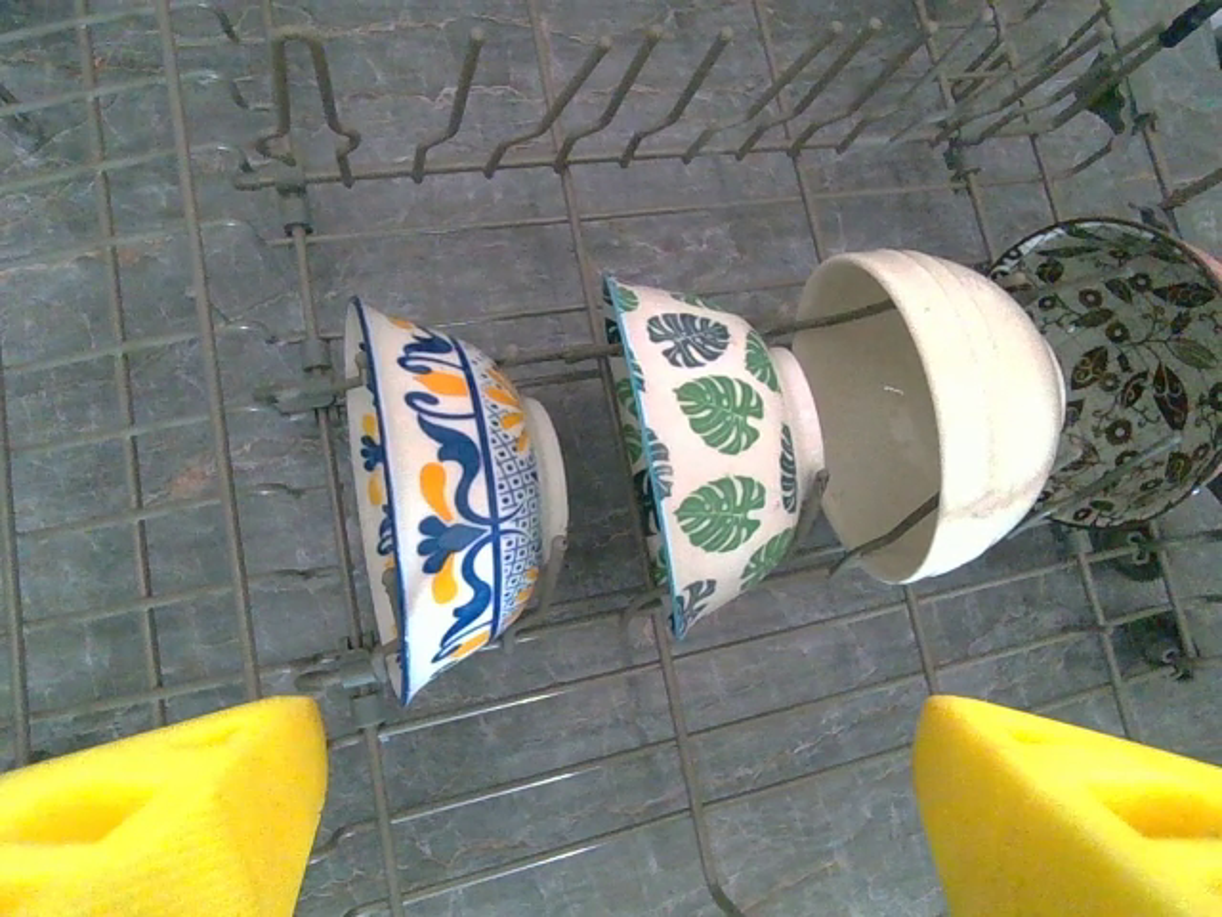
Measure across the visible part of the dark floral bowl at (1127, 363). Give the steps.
Actual size ≈ 11.1 cm
Edges: (1096, 218), (1147, 521)
Apparent size = sqrt((1147 - 1096)^2 + (521 - 218)^2) = 307 px
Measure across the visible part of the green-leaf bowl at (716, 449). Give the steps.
Actual size ≈ 8.9 cm
Edges: (694, 298), (741, 593)
Apparent size = sqrt((741 - 694)^2 + (593 - 298)^2) = 299 px
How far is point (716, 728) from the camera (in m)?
0.31
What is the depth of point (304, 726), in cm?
8.8
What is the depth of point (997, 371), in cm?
21.4
